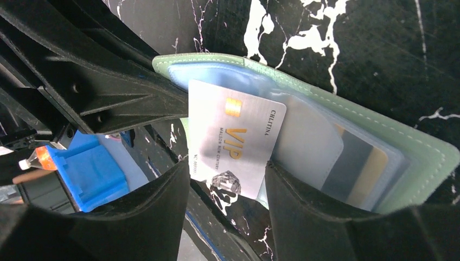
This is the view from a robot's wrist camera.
Q: Would you say the wallet or the white card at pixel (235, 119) is farther from the gripper's fingertips? Format: JSON
A: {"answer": "wallet"}
Q: Tell me if the card holder at pixel (432, 155) is on the left or right side of the fingertips as seen in the image. Format: JSON
A: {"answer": "right"}
